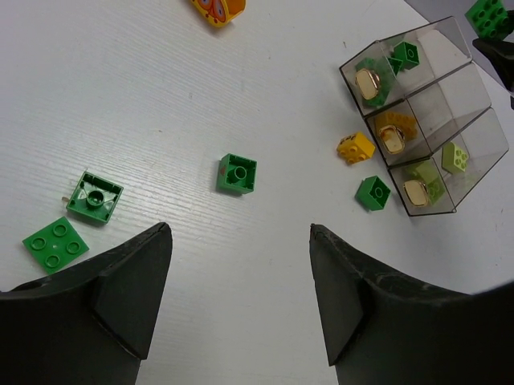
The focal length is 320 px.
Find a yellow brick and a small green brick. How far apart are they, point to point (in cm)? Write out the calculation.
Yellow brick: pixel (356, 148), depth ~ 38.5 cm
Small green brick: pixel (373, 192), depth ~ 39.9 cm
Gap in the image plane ~ 6.0 cm
Depth gap = 39.9 - 38.5 = 1.4 cm
Total distance = sqrt(gap in the image plane**2 + depth gap**2) = sqrt(6.0**2 + 1.4**2) = 6.2 cm
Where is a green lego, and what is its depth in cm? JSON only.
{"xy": [56, 245], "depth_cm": 23.0}
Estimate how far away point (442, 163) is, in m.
0.514
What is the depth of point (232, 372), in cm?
29.6
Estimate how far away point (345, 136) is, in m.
0.419
